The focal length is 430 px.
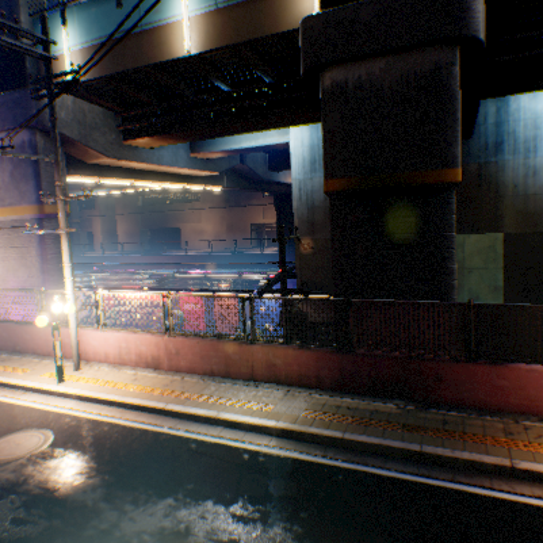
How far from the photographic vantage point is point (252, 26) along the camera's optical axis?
484 inches

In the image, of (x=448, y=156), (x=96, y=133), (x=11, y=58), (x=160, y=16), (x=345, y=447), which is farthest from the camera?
(x=96, y=133)

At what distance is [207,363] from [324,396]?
329 cm

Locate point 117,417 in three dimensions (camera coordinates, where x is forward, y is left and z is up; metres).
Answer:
(9.97, 3.60, -3.36)

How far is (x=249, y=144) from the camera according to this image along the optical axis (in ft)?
73.1

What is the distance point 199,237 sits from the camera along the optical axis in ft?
203

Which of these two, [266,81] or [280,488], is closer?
[280,488]

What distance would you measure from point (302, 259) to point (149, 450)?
14679mm

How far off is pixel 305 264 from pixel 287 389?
1187 cm

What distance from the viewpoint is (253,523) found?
6.44 meters

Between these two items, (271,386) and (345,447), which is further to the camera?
(271,386)

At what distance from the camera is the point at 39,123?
591 inches

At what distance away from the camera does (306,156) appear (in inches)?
835

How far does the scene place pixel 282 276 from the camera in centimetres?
1275

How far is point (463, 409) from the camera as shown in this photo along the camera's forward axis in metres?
9.27

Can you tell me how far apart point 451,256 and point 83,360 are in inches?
435

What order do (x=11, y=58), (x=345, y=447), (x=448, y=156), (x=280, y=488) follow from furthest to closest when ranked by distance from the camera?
1. (x=11, y=58)
2. (x=448, y=156)
3. (x=345, y=447)
4. (x=280, y=488)

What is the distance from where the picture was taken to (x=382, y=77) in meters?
10.5

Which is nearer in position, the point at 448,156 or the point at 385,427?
the point at 385,427

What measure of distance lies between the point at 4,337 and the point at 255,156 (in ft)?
70.9

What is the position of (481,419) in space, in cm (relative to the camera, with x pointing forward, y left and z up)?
(890, -413, -290)

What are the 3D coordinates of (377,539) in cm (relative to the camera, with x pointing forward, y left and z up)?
(608, -141, -362)

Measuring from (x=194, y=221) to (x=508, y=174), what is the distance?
4896 cm
